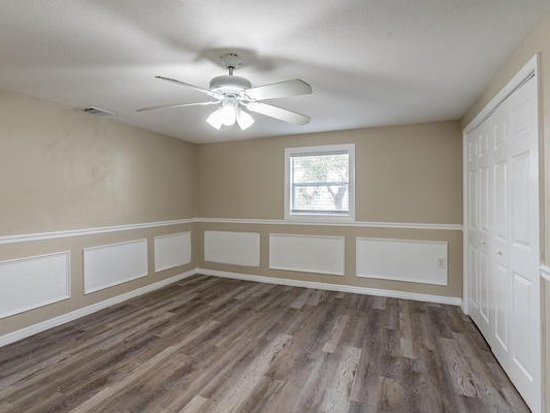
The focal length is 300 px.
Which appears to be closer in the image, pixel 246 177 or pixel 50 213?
pixel 50 213

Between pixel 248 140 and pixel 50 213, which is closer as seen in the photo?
pixel 50 213

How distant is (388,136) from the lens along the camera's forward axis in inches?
166

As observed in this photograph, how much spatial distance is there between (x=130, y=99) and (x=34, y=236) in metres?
1.68

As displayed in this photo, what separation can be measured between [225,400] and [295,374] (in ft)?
1.93

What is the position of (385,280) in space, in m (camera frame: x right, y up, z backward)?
(1.50, -1.01, -4.25)

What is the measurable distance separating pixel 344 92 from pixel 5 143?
3.18 metres

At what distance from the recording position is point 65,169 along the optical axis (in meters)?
3.14

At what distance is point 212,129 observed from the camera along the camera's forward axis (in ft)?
13.7

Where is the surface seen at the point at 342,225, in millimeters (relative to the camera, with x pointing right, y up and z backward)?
(960, -274, -4445)

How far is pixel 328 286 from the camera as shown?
4511 millimetres

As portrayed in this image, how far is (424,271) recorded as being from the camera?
4080 millimetres

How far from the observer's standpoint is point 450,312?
3695 mm

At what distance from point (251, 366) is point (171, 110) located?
2677 millimetres

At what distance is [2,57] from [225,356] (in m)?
2.82

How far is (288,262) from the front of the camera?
15.5ft

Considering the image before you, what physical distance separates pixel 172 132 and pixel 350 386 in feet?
12.5

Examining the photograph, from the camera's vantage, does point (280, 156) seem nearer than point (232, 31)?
No

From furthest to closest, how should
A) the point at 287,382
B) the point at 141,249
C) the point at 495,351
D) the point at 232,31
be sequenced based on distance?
the point at 141,249
the point at 495,351
the point at 287,382
the point at 232,31

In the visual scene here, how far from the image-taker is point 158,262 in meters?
4.43

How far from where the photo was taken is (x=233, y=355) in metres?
2.58

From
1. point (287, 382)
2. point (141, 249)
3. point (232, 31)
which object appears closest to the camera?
point (232, 31)

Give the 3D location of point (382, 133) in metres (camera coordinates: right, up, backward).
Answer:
(1.46, 1.00, -4.24)
